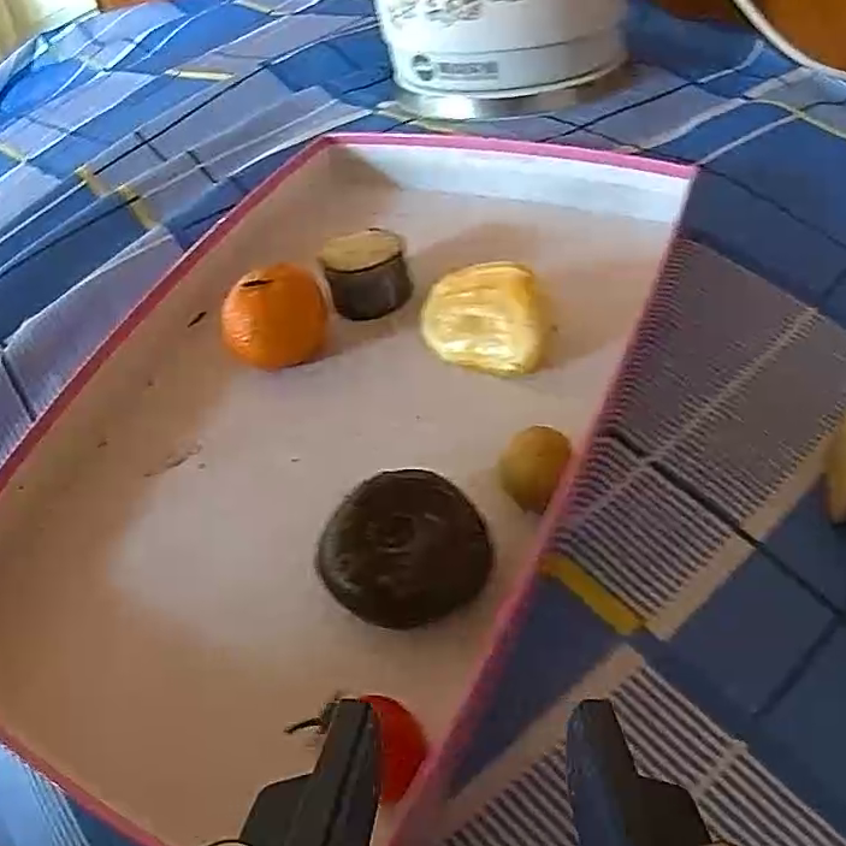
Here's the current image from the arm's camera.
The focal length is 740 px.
(1) gripper aperture needed for the dark round fruit at 404,554?
Solution: About 4.3 centimetres.
(2) How far does the small tan fruit at 532,461 sit from the tray at 124,608?
Solution: About 13.9 centimetres.
